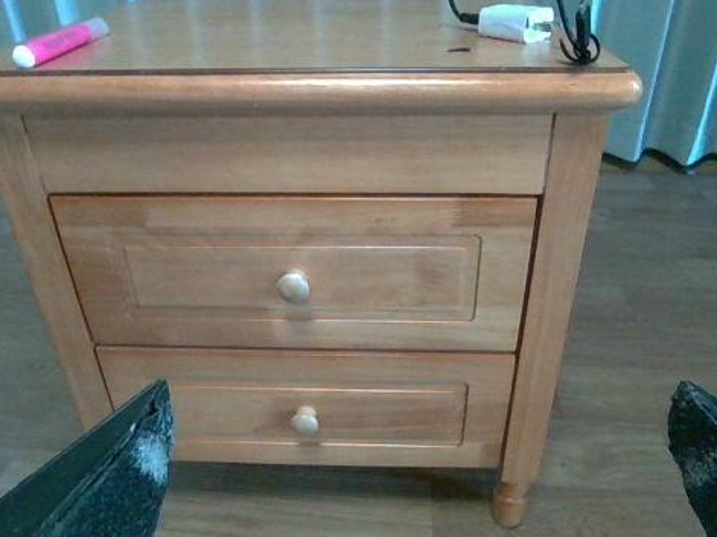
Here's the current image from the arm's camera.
- What distance separates point <656, 277> from the camera?
- 1.077 meters
- Depth to point <697, 2>, please.
- 1.335 meters
- If I'm looking through this camera, how far away is point <513, 168>?
- 0.428 meters
- Point <376, 423> is less than 0.2 meters from camera, true? Reply YES or NO.
- NO
- Could you estimate how far point <221, 323> is from the camera?
- 0.519 meters
